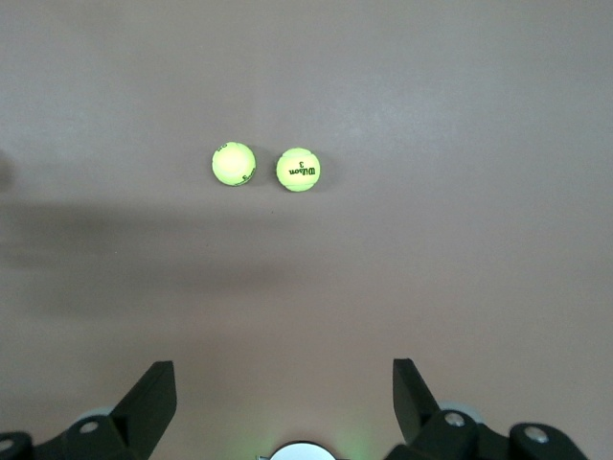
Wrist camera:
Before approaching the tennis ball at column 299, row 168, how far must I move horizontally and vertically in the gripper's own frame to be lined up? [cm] Move the gripper 0.1 centimetres to the right and 10.8 centimetres up.
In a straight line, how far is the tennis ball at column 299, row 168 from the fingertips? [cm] Estimated at 42.4 centimetres.
